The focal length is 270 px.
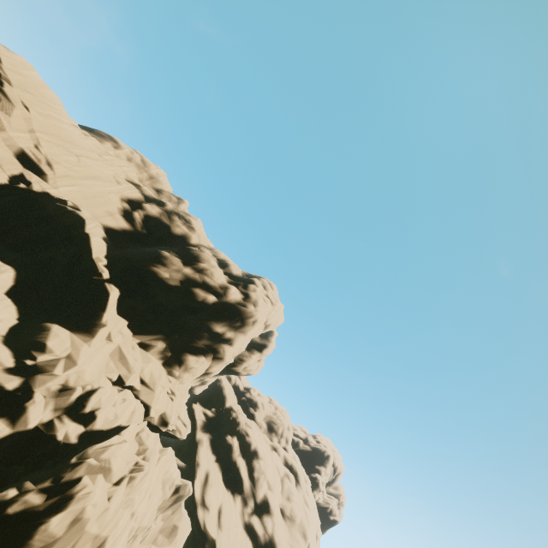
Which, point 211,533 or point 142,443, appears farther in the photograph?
point 211,533

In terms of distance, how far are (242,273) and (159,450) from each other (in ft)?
61.9

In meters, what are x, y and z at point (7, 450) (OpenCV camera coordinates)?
(-11.41, 7.56, 11.72)

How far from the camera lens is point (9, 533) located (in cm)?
996

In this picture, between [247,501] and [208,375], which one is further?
[247,501]

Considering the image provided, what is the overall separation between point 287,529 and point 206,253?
111ft

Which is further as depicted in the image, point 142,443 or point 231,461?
point 231,461

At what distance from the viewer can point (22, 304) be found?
15672 mm

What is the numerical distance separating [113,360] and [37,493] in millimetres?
6980

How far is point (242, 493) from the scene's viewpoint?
106ft

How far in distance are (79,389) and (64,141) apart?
21.0m

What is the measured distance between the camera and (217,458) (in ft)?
114

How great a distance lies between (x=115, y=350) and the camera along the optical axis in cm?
1756

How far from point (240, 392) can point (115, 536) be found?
40.7m

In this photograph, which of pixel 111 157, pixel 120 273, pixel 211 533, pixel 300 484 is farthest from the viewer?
pixel 300 484

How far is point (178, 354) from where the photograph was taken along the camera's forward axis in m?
22.0

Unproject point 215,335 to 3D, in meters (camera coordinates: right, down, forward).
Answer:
(-5.21, 5.44, 24.36)

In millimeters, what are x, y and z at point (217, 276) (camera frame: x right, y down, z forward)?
(-5364, 202, 25812)

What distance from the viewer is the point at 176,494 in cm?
1853

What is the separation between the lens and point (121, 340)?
1803cm

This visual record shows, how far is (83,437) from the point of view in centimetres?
1343

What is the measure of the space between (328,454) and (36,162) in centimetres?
7060

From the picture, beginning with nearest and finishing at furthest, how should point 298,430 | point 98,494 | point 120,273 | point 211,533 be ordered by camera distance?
point 98,494 → point 120,273 → point 211,533 → point 298,430
